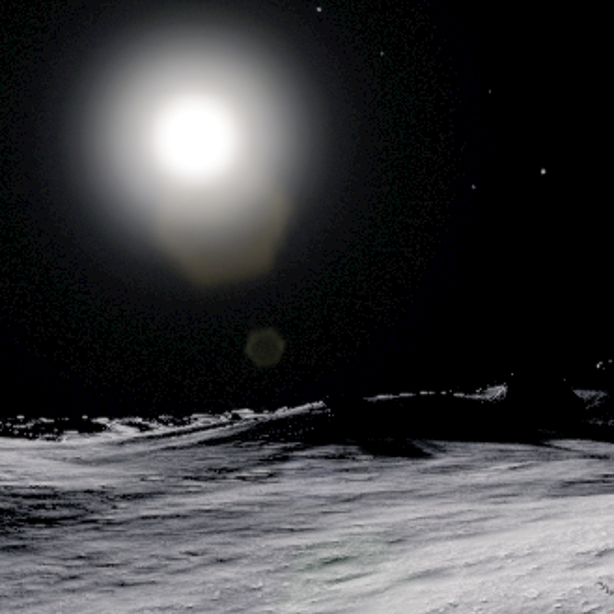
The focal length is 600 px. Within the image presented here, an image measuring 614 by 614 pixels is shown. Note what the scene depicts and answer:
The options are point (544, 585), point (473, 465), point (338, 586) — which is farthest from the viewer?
point (473, 465)

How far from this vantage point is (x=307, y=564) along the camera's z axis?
914 centimetres

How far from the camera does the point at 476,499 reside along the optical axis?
45.2ft

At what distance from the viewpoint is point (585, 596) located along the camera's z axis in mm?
5302

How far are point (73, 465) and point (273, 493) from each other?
1326cm

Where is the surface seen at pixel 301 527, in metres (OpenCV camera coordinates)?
(-0.12, 4.95, 12.47)

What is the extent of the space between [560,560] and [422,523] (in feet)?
16.5

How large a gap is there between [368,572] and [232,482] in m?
12.0

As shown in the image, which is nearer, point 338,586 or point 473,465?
point 338,586

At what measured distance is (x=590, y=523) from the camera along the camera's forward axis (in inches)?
331

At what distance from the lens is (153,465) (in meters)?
24.4

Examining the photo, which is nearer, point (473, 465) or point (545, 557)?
point (545, 557)

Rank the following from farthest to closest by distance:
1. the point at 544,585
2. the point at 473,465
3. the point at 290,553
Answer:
the point at 473,465
the point at 290,553
the point at 544,585

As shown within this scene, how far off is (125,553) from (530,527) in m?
7.60

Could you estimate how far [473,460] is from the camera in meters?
20.9

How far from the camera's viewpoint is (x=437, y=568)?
24.9ft

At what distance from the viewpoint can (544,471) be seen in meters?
16.7

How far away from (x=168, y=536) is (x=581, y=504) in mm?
8497

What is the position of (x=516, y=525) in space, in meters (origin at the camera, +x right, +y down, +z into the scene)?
(3.64, 3.90, 10.04)

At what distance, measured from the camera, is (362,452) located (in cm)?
2427

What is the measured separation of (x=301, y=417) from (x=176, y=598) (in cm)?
2626

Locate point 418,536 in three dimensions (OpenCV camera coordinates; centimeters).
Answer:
(201, 421, 1023)

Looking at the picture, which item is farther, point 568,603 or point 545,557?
point 545,557
